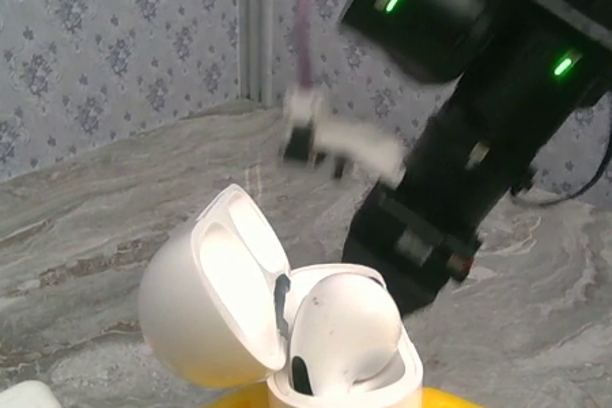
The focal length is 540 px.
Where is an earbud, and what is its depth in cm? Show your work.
Pixel: (346, 336)
Opposite edges: (291, 334), (400, 334)
Apparent size = 400 - 291 = 109 px
Real size ≈ 1.4 cm
Distance from the camera = focal length * real size / apparent size = 540 * 1.4 / 109 = 6.9 cm
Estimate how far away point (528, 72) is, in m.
0.246
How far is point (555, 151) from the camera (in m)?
0.723
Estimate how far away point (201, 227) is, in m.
0.069
